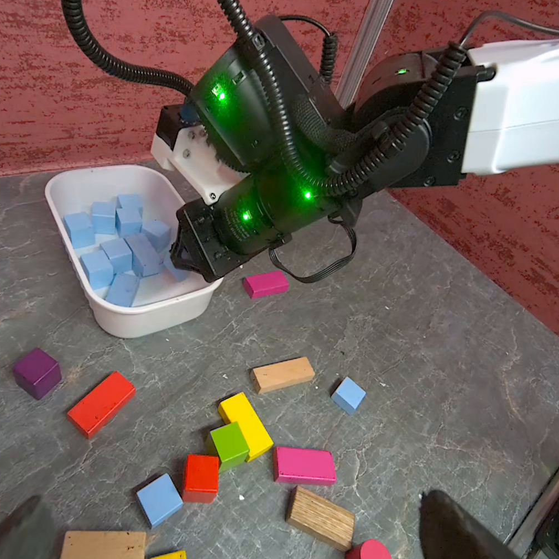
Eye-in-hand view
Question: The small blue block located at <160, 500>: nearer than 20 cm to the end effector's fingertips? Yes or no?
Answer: no

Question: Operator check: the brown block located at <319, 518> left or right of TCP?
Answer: right

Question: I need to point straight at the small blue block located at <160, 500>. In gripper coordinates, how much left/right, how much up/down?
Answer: 6.5 cm left / 20.0 cm down.

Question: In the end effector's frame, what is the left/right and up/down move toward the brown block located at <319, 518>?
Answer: 7.7 cm right / 23.3 cm down.

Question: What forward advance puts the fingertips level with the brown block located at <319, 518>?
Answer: 15.8 cm forward.

